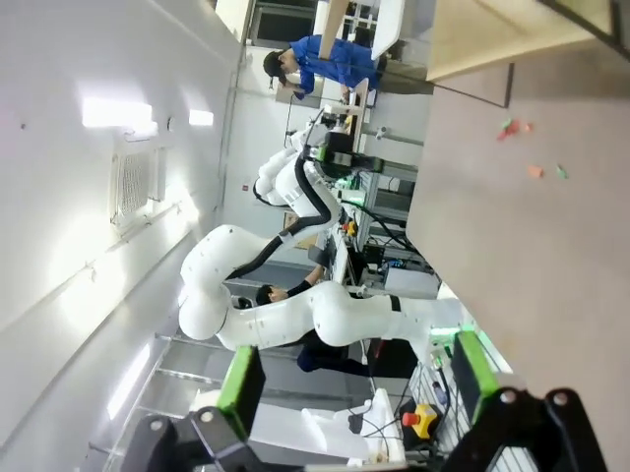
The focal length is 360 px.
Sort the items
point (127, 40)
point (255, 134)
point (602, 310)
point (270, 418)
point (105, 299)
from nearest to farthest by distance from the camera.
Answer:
point (602, 310) < point (270, 418) < point (127, 40) < point (105, 299) < point (255, 134)

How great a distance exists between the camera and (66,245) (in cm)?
195.0

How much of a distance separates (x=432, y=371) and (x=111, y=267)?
251.4 cm

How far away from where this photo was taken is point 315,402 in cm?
391.7

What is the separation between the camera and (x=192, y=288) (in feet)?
2.717

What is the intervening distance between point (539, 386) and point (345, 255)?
1979 millimetres

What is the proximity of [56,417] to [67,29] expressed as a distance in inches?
99.89

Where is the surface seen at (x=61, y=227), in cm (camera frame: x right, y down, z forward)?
(-153.7, -11.0, 187.0)

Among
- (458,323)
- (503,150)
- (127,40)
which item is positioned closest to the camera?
(503,150)

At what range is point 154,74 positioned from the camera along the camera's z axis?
2.693m

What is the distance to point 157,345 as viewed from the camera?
3891 mm

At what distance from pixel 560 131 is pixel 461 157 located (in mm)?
314

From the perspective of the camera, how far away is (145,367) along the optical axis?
11.826 ft

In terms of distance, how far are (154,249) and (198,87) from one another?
1994 millimetres

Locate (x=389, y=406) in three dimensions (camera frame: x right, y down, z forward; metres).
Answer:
(0.254, 0.502, 1.019)

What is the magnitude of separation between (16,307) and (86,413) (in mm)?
1360

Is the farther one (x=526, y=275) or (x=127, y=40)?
(x=127, y=40)

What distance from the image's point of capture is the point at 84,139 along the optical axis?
195.1cm

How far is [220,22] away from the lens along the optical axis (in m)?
3.865

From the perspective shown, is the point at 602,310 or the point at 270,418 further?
the point at 270,418

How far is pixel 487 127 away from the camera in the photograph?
58.7cm

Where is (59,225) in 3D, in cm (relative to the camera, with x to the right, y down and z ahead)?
(-153.7, -12.2, 184.9)

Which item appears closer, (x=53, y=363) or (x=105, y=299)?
(x=53, y=363)
